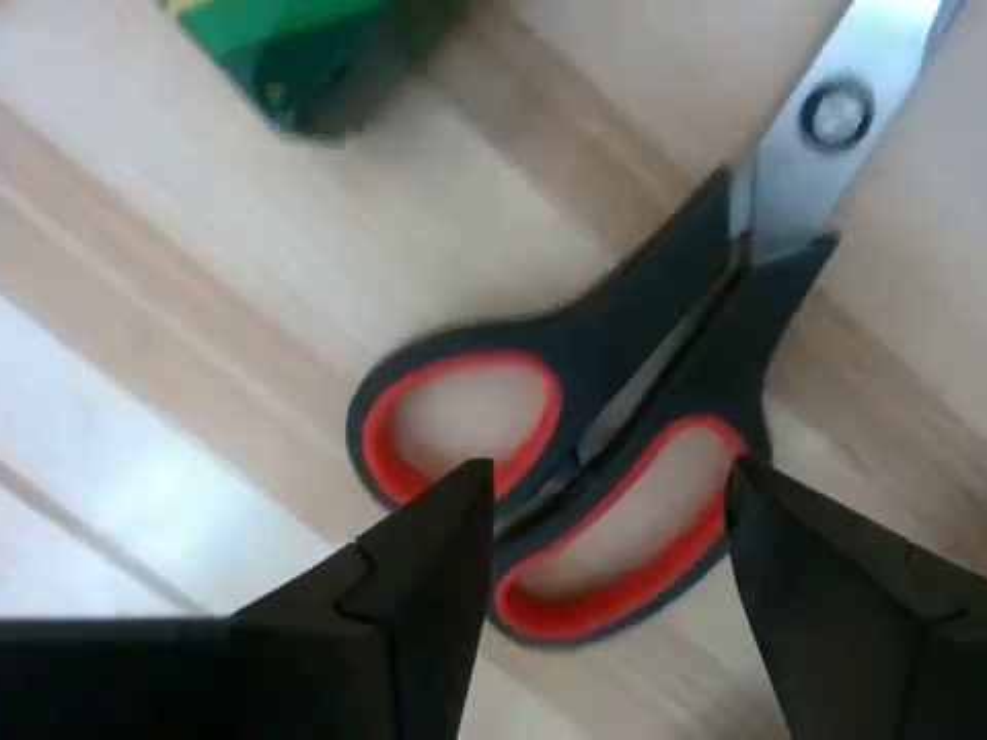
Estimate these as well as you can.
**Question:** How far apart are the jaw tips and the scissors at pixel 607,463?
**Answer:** The fingertips are 2.4 centimetres from the scissors at pixel 607,463.

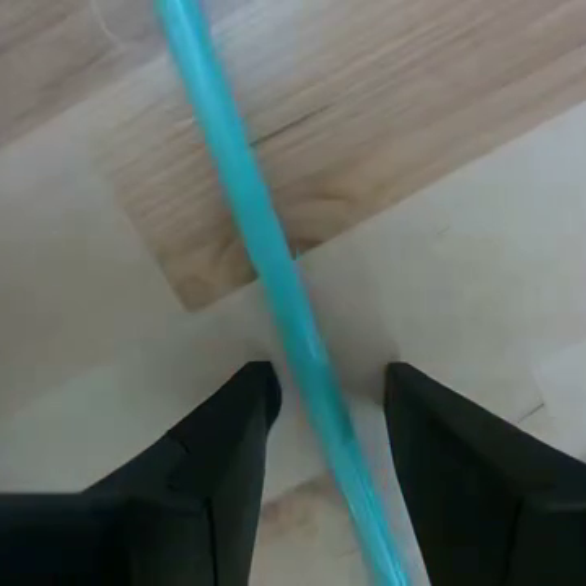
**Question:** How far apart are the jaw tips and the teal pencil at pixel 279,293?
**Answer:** The fingertips are 2.6 centimetres from the teal pencil at pixel 279,293.

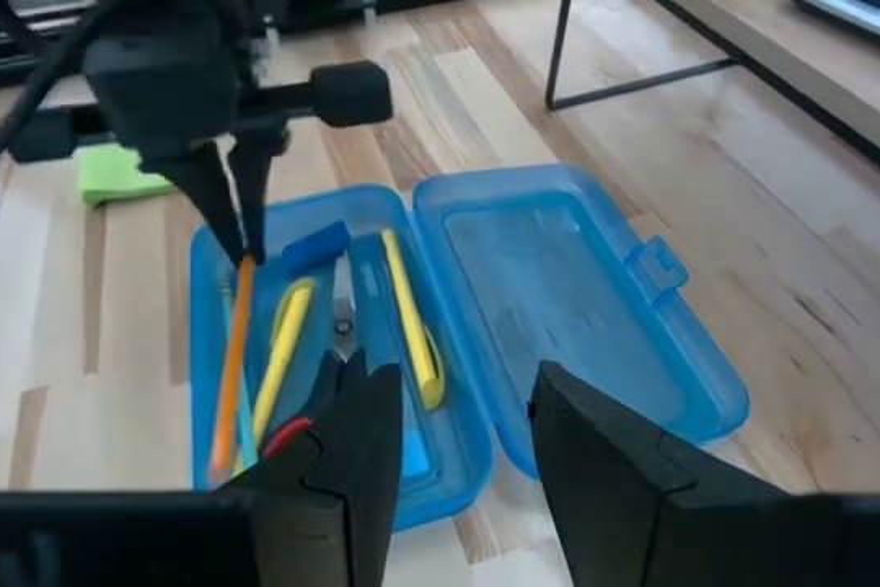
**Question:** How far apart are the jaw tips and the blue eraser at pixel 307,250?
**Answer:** The fingertips are 27.6 centimetres from the blue eraser at pixel 307,250.

